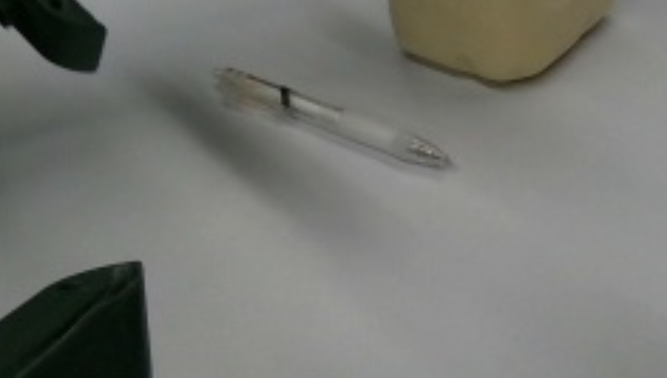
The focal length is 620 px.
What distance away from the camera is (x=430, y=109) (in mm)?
268

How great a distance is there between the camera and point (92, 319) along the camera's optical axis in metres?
0.075

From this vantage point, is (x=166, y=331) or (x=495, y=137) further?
(x=495, y=137)

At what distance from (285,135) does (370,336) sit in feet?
0.392

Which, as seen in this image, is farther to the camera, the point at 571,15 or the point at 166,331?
the point at 571,15

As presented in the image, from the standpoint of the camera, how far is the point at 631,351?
0.541 ft

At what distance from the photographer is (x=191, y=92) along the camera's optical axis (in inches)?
13.21

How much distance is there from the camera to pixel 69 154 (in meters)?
0.325

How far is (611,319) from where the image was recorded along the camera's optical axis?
17.3 centimetres

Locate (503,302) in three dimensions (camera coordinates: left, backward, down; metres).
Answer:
(-0.054, -0.189, 0.036)

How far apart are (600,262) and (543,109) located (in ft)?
0.266

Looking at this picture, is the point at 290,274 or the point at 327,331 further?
the point at 290,274

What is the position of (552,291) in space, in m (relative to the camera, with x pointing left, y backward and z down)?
(-0.068, -0.187, 0.032)

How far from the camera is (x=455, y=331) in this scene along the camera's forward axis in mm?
186

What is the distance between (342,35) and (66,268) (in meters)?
0.177

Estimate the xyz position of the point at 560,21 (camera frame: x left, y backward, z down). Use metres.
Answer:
(-0.093, -0.251, -0.068)

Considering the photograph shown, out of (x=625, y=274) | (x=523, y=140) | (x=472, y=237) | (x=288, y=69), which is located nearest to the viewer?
(x=625, y=274)

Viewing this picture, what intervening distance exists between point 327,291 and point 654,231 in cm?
10.9

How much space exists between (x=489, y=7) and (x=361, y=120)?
0.222 feet

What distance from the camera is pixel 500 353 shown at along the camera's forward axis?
177 mm

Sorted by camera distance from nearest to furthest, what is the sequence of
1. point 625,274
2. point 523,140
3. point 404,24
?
point 625,274 → point 523,140 → point 404,24

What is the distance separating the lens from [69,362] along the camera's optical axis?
0.070m
